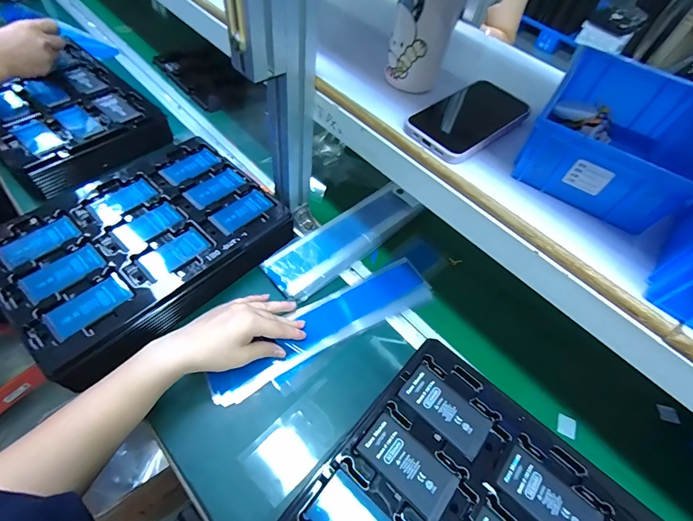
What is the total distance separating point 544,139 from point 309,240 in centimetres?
32.1

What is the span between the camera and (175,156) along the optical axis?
559mm

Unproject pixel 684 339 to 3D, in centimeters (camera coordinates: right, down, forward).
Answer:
(25.0, 5.9, 26.6)

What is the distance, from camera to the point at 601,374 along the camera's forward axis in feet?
1.583

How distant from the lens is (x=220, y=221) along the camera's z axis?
502 millimetres

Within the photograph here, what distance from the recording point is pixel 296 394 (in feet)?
1.435

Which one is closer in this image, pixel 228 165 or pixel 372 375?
pixel 372 375

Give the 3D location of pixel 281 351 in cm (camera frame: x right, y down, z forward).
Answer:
(-8.1, 11.3, 44.7)

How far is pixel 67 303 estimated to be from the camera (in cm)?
41.4

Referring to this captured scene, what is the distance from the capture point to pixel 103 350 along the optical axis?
0.402 metres

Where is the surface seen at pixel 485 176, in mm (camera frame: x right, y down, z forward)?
(135, -82, 351)

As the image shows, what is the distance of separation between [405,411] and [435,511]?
80 mm

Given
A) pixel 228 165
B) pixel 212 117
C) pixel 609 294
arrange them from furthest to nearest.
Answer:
pixel 212 117
pixel 228 165
pixel 609 294

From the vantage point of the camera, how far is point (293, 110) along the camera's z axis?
0.429 meters

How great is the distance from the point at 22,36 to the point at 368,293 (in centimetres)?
66.8

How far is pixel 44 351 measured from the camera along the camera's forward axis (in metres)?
0.371

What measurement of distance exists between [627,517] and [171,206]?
1.970ft

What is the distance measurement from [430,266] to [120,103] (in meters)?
0.598

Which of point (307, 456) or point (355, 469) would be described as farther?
point (307, 456)

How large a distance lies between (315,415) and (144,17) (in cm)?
155.7

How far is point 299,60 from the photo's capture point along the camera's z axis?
15.00 inches

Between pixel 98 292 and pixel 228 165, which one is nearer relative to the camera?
pixel 98 292

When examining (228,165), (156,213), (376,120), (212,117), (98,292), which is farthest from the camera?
(212,117)
